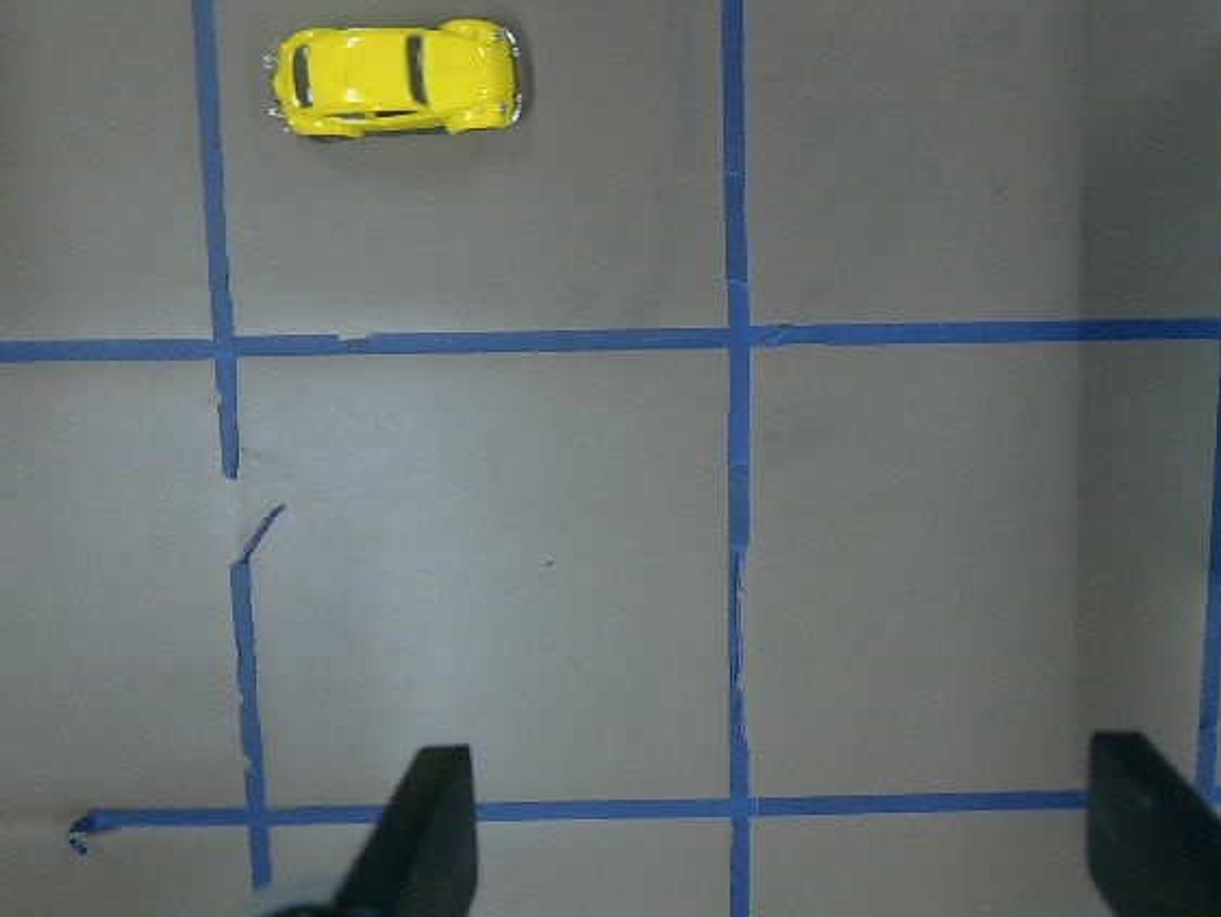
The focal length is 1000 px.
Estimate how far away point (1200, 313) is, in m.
0.483
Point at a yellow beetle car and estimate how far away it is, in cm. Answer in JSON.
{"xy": [413, 79], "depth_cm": 43.5}
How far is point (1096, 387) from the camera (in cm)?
48.7
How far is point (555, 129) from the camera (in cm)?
46.9
